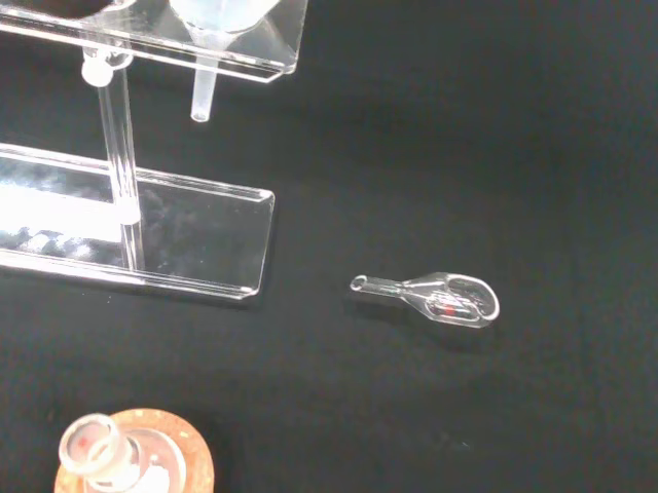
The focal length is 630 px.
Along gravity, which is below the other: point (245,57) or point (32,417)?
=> point (32,417)
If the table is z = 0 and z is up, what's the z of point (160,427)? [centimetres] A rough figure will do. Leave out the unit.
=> 3
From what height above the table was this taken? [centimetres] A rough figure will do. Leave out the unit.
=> 37
